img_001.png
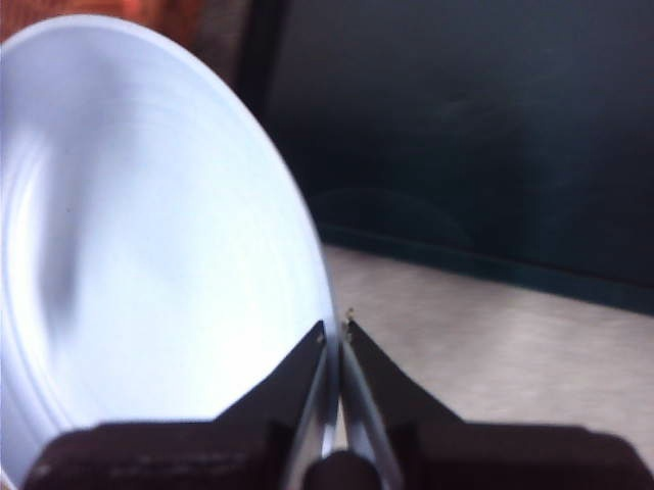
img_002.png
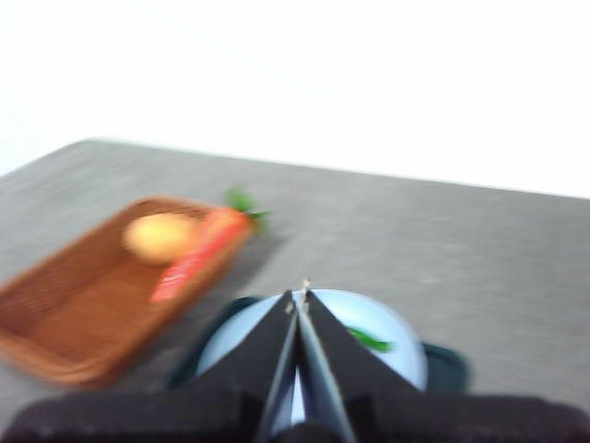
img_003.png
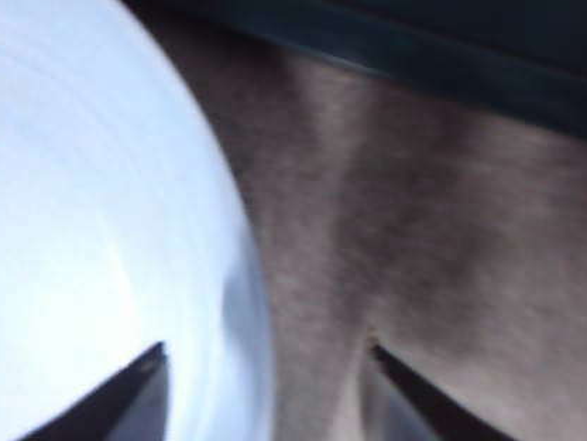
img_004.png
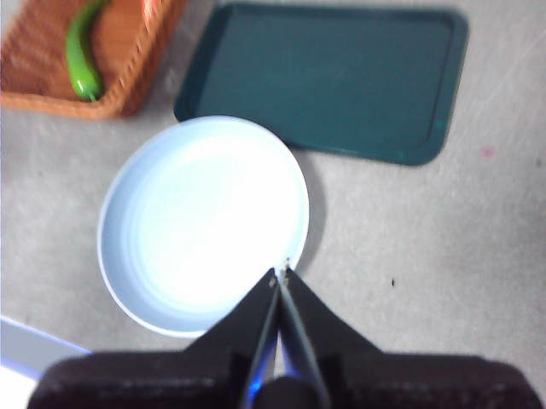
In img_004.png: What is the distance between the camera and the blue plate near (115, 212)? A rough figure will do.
374 mm
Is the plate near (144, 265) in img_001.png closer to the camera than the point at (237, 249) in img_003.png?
No
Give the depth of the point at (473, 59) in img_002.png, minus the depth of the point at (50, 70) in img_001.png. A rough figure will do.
501 mm
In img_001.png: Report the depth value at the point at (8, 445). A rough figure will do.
179 mm
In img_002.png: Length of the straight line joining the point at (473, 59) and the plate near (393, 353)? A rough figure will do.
438 mm
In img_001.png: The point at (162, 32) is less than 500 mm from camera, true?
Yes
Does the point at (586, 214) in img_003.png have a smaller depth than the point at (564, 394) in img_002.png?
Yes
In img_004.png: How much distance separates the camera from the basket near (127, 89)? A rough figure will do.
370 mm
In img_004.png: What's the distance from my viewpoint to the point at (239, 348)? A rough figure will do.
80 mm
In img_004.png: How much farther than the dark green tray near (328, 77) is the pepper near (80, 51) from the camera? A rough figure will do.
57 mm
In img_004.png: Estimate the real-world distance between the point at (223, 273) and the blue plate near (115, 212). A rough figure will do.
125 mm
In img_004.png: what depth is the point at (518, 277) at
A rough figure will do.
284 mm
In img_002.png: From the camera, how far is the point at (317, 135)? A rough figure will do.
826 mm
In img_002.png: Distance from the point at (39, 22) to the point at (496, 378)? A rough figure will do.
1008 mm
